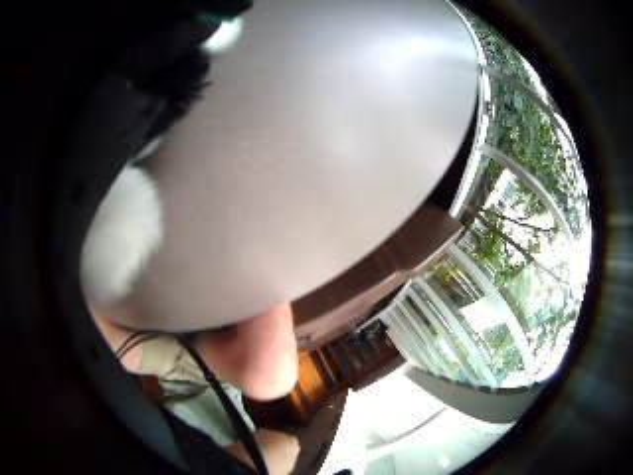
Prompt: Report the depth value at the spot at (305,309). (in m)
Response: ~0.633 metres

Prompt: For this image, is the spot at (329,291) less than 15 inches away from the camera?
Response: Nope

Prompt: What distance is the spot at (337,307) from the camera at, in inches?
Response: ~24.5 inches

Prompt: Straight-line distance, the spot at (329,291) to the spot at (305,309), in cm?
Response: ~14.0 centimetres

